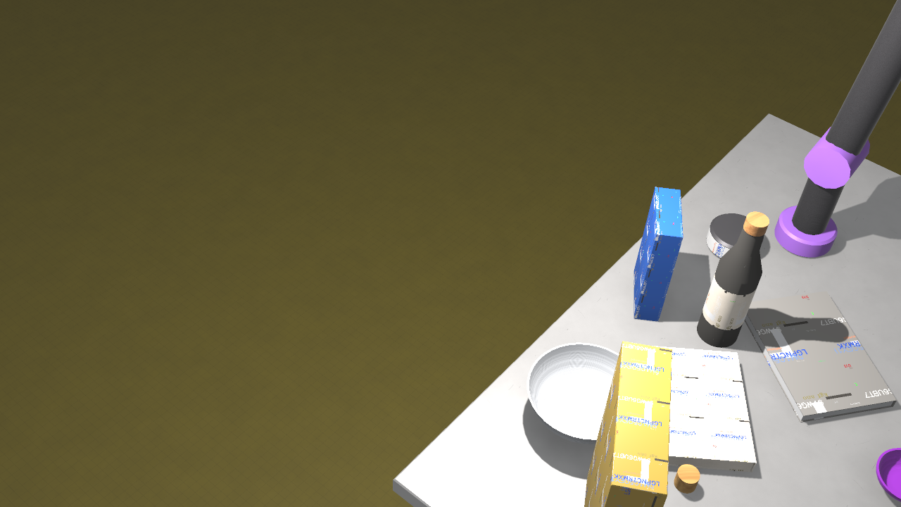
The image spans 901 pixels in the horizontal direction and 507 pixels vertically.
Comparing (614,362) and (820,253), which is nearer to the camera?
(614,362)

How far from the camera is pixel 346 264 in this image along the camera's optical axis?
263.5 cm

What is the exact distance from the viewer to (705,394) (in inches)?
54.15

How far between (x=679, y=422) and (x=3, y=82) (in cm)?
256.7

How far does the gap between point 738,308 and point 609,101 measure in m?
1.869

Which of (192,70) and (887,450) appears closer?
(887,450)

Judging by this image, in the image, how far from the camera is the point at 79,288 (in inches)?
99.86

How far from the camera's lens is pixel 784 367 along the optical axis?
1.423m

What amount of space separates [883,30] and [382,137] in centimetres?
184.3

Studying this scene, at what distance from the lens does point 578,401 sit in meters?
1.381

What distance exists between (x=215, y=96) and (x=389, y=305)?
1018 millimetres

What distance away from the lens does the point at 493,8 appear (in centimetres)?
353.3

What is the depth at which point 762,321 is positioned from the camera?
58.39 inches

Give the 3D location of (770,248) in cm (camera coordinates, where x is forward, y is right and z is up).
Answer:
(161.5, 51.6, 0.9)

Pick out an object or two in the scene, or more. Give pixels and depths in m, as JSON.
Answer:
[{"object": "book", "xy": [816, 357], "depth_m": 1.439}]

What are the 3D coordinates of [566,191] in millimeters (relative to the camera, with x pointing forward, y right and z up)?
(2872, 334, 177)

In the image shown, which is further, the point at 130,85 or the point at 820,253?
the point at 130,85

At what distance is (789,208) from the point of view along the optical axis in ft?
5.350
